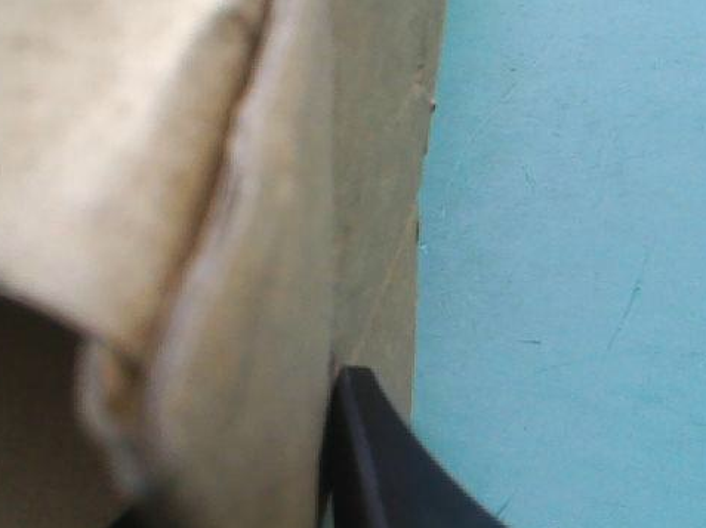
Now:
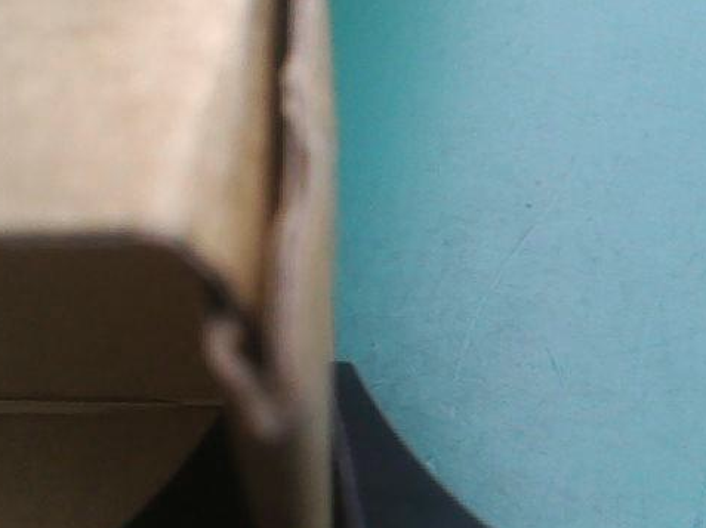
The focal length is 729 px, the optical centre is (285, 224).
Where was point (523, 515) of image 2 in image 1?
[530, 287]
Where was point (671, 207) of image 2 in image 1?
[663, 78]
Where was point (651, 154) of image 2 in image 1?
[648, 41]
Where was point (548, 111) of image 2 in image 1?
[563, 9]
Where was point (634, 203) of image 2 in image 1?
[632, 74]
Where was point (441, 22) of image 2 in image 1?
out of view
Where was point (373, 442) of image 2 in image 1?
on the gripper
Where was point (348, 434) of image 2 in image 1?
on the gripper
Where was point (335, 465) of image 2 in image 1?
on the gripper
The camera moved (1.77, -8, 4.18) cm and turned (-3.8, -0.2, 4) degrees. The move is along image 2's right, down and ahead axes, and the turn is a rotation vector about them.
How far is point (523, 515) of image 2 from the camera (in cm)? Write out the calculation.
In image 1: (530, 287)
Lens distortion: small
Without the rotation = (530, 287) rotated by (3.8, 0.2, -4) degrees = (534, 221)
Disparity in y = 221 − 515 = -294 px
Pixels from centre = 221 − 224 = -3 px
Depth = (focal length × move down − pixels from centre × move ahead) ÷ disparity = (729 × (-8) − (-3) × 4.18) ÷ (-294) = (-5832 − (-12.54)) ÷ (-294) = -5819.46 ÷ (-294) = 19.8 cm
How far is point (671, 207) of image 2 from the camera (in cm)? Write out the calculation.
In image 1: (663, 78)
Lens distortion: small
Without the rotation = (663, 78) rotated by (3.8, 0.2, -4) degrees = (660, 0)
Disparity in y = 0 − 207 = -207 px
Pixels from centre = 0 − 224 = -224 px
Depth = (focal length × move down − pixels from centre × move ahead) ÷ disparity = (729 × (-8) − (-224) × 4.18) ÷ (-207) = (-5832 − (-936.32)) ÷ (-207) = -4895.68 ÷ (-207) = 23.7 cm
